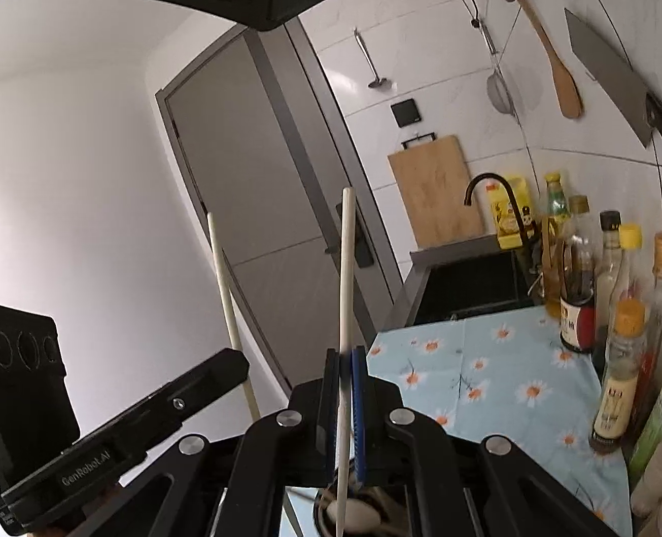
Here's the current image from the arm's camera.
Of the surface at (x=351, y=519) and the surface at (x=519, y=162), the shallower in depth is the surface at (x=351, y=519).
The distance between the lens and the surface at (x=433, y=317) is thirty inches.
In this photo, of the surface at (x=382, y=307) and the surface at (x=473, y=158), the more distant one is the surface at (x=382, y=307).
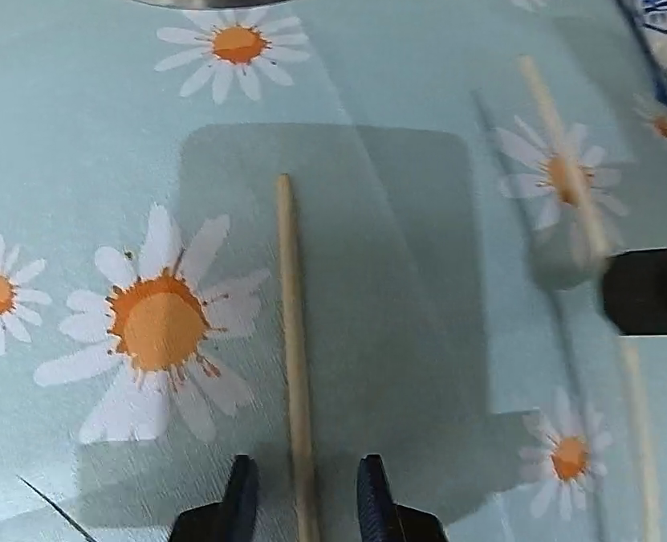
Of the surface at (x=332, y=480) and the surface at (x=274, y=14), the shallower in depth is the surface at (x=332, y=480).
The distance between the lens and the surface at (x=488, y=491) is five inches.
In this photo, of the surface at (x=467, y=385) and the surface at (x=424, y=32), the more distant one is the surface at (x=424, y=32).
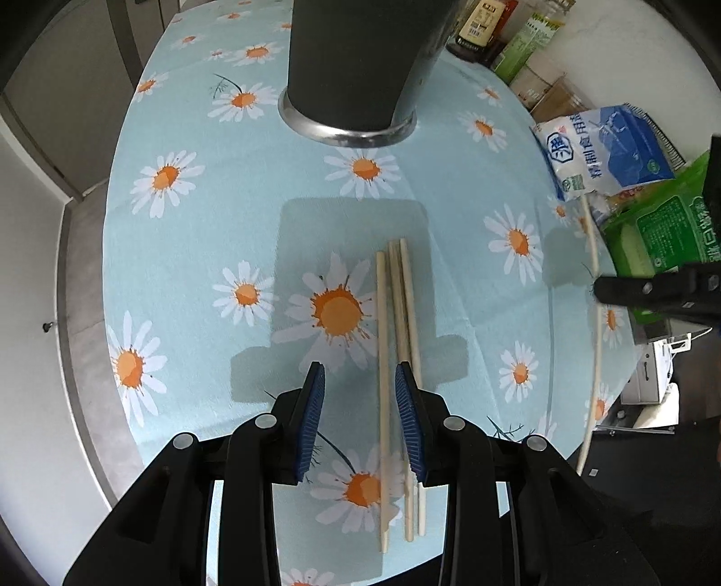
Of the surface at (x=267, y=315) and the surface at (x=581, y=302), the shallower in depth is the surface at (x=267, y=315).
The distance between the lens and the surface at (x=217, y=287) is six inches.
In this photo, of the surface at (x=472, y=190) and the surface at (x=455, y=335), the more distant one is the surface at (x=472, y=190).
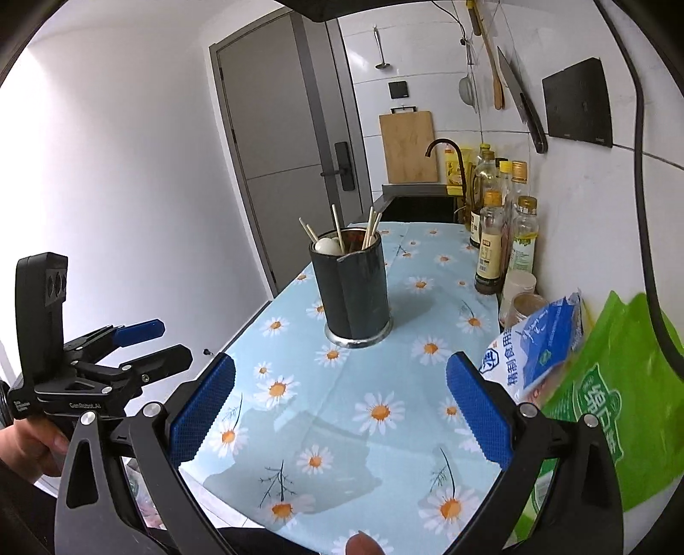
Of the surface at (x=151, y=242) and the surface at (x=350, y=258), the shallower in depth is the surface at (x=350, y=258).
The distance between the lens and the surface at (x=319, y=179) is fifty-seven inches.
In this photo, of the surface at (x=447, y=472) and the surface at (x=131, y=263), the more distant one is the surface at (x=131, y=263).
